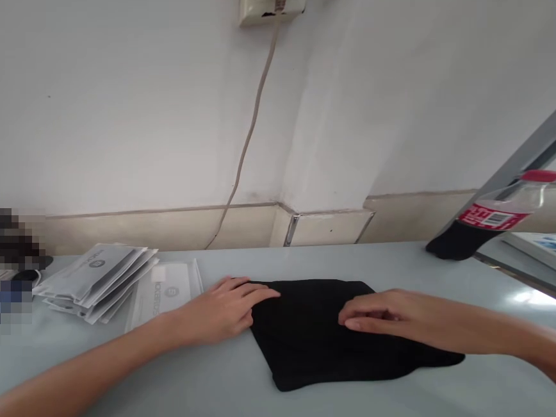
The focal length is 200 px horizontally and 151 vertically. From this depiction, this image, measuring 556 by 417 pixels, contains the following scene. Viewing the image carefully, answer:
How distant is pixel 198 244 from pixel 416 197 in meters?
0.597

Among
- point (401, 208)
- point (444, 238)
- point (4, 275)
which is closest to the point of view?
point (4, 275)

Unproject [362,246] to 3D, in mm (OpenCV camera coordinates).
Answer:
(178, 124, 607)

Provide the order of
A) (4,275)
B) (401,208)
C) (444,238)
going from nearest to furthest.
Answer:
(4,275) < (444,238) < (401,208)

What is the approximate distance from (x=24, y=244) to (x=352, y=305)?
65.6 centimetres

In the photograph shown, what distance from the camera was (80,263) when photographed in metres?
0.275

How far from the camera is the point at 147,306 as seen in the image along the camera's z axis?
0.298 m

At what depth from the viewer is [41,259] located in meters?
0.301

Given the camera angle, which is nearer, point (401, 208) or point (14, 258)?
point (14, 258)

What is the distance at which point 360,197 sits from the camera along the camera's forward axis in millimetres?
566

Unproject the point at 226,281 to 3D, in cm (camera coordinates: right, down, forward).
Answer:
(-8.9, 17.5, 35.4)

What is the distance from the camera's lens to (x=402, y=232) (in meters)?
0.818

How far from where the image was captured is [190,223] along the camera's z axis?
1.688 feet

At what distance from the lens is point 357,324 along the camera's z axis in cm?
32.7

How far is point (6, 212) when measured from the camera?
24.8cm

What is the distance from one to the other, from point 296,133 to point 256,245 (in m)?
0.397

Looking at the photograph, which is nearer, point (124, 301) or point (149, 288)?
point (124, 301)

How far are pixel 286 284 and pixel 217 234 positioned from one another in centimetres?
25.1

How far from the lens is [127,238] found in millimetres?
463

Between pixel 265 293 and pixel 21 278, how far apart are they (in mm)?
529

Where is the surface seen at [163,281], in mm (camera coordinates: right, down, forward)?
(-226, 204, 361)

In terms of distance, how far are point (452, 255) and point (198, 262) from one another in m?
0.546
